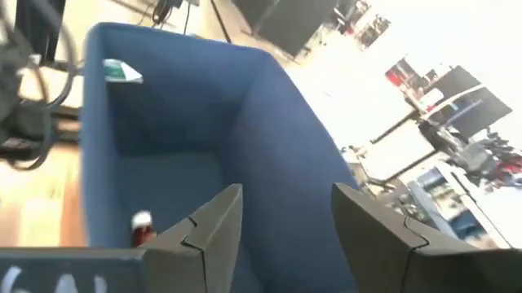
(1) Which direction, left or right, aligns the end effector with the small red-capped bottle at <143, 228>?
Solution: left
(2) Estimate how far from the lens the small red-capped bottle at <143, 228> is.
Solution: roughly 0.380 m
(3) vertical distance from gripper axis to the small red-capped bottle at <143, 228> (gripper frame)?
Solution: down: 0.186 m
